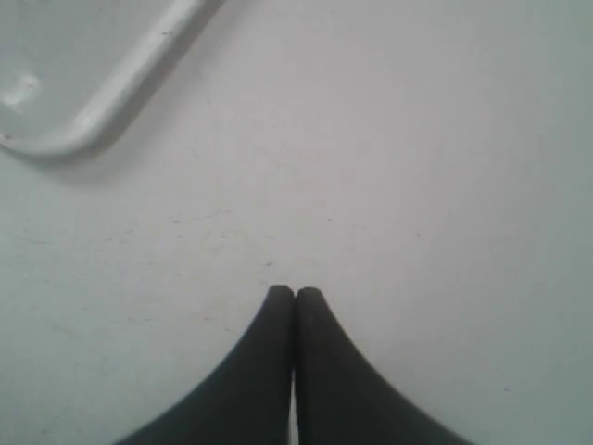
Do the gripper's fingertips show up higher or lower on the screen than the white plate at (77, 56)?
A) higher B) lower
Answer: B
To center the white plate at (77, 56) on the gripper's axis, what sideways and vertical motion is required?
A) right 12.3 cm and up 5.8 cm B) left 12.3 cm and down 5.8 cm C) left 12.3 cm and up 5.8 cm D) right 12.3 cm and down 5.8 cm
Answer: C
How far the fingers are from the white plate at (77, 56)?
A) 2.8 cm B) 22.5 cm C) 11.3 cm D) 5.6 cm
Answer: B
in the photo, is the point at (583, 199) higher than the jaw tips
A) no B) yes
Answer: B
